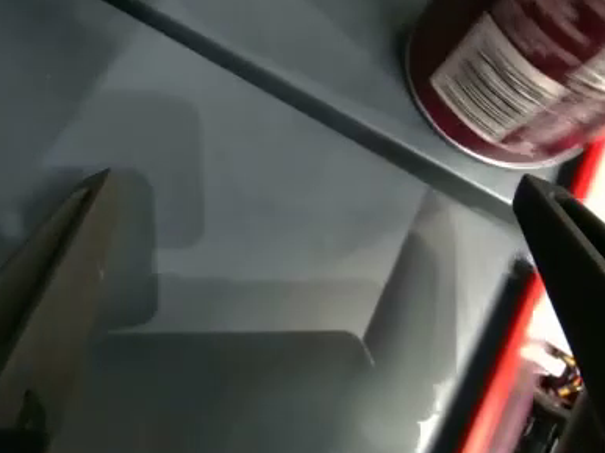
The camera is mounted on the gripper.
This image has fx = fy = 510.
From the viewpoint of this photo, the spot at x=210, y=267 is one hundred forty-three millimetres away.
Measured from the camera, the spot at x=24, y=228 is one hundred thirty-nine millimetres away.
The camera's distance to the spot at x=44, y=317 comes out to eighty-four millimetres.
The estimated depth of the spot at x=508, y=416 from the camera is one hundred forty-eight millimetres.
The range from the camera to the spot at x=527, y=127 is one hundred thirty-six millimetres.
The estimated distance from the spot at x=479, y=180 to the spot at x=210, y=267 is eighty-five millimetres.
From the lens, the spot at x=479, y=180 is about one hundred sixty millimetres away.
